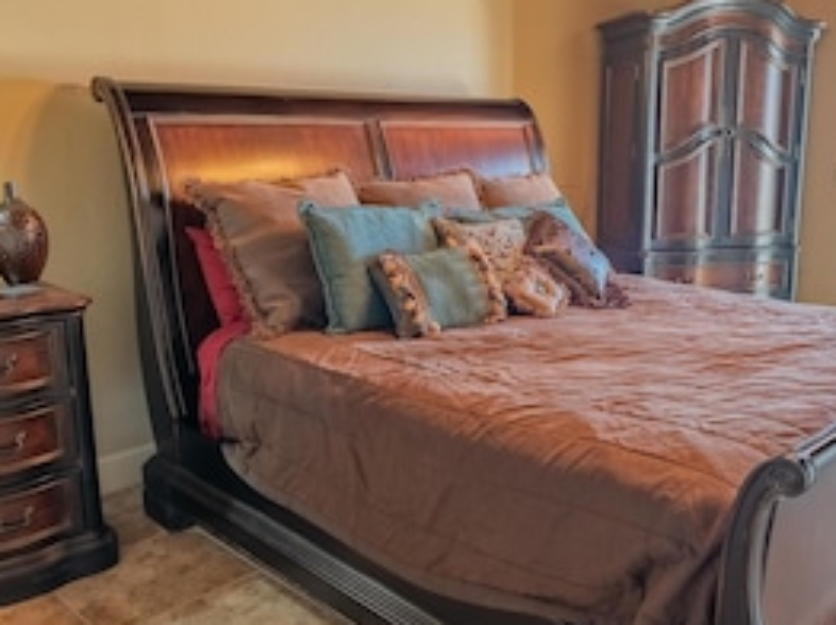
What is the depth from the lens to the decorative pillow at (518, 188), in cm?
350.4
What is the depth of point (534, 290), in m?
2.783
